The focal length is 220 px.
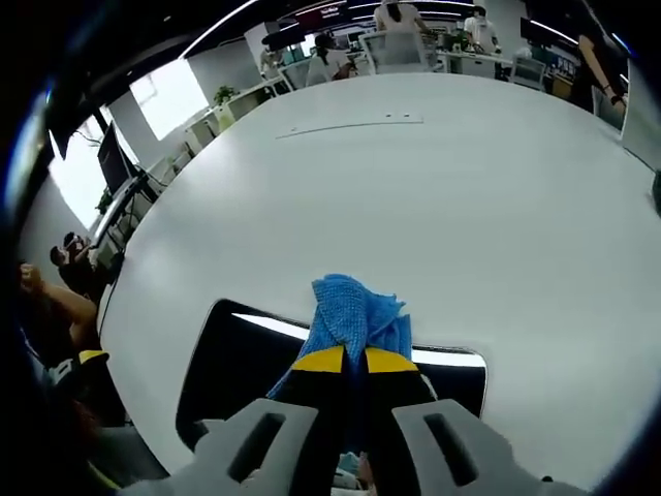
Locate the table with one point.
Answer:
(464, 196)

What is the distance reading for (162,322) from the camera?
0.19 m

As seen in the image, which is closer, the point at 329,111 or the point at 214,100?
the point at 329,111

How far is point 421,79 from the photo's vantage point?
1.782 ft

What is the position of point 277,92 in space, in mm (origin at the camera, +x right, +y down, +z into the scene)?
(-1106, -2726, 2871)

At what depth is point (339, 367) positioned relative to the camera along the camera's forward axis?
0.08m

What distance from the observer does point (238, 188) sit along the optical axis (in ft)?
1.04

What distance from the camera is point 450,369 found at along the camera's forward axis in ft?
0.34

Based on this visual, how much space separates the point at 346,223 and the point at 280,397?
164mm

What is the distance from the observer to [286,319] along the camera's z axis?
155mm

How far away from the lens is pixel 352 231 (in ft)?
0.64

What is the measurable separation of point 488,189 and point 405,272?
136mm

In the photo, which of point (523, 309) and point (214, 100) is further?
point (214, 100)

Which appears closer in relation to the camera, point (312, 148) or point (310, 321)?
point (310, 321)

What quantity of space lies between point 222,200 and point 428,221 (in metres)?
0.30

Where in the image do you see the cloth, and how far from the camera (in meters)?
[352,307], 0.114 meters

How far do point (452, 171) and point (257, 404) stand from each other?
0.869ft

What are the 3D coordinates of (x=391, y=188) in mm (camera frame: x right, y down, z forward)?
(53, -66, 219)

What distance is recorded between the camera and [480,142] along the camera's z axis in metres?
0.24

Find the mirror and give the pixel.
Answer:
(238,362)
